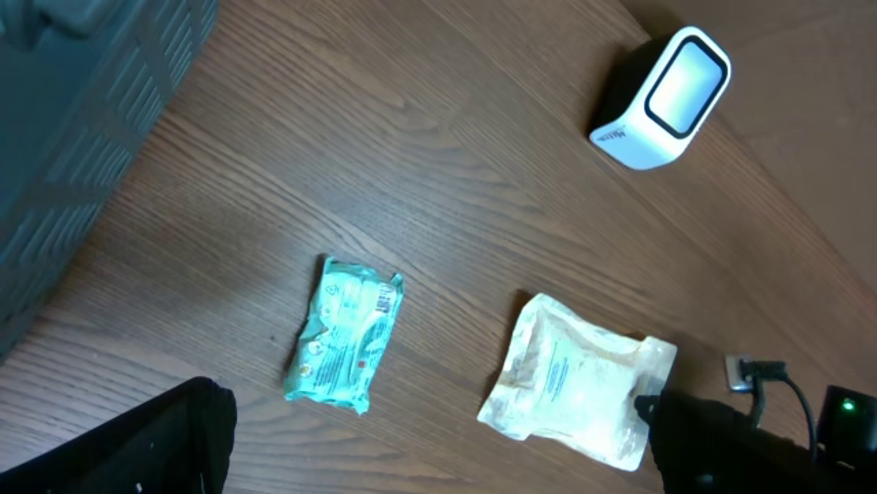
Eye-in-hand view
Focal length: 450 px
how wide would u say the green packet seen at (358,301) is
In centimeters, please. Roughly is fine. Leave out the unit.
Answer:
7
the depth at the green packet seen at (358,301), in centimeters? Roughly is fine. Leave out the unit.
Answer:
38
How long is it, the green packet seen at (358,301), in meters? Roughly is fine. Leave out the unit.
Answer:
0.11
